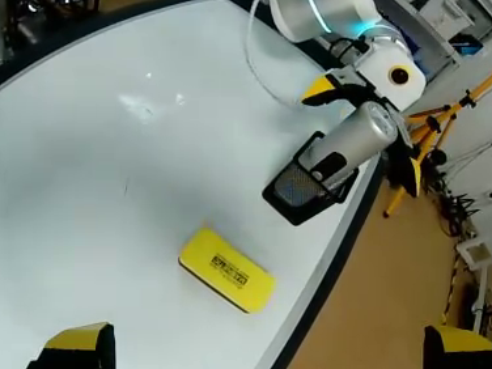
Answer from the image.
the yellow eraser located at x=208, y=257 to the black holder located at x=296, y=194 straight line: 5.3 inches.
the yellow eraser located at x=208, y=257 real-world length: 4.3 inches.
object width the yellow eraser located at x=208, y=257: 1.9 inches.
distance camera to the yellow eraser located at x=208, y=257: 11.6 inches.
